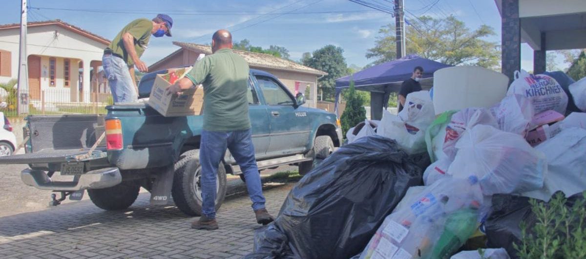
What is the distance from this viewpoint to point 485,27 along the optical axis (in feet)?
160

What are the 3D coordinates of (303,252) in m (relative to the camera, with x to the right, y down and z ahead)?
(0.07, 0.75, 2.92)

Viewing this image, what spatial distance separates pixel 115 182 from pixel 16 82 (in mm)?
21633

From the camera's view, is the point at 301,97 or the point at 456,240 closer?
the point at 456,240

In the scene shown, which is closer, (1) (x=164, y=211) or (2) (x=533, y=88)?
(2) (x=533, y=88)

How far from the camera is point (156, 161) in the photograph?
4754 mm

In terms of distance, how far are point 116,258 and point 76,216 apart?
7.68 feet

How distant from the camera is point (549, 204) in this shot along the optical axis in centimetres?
216

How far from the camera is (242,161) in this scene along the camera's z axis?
4.66 meters

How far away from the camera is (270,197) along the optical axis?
251 inches

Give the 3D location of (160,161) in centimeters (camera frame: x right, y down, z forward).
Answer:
(-132, 33, 480)

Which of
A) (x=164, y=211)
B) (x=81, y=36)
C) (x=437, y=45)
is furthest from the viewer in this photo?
(x=437, y=45)

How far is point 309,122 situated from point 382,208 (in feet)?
14.0

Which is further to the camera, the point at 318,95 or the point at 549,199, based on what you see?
the point at 318,95

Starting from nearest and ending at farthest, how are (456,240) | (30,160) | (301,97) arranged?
(456,240) → (30,160) → (301,97)

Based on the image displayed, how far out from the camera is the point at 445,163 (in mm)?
2930

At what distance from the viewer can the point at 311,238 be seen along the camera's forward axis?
288cm

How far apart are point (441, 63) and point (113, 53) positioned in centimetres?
840

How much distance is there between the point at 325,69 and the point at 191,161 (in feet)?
163

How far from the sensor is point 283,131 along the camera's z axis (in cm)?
649

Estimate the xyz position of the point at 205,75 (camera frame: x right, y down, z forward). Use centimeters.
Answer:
(-79, -49, 432)

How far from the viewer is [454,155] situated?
291 cm

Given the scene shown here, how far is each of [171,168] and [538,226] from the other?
3756 mm
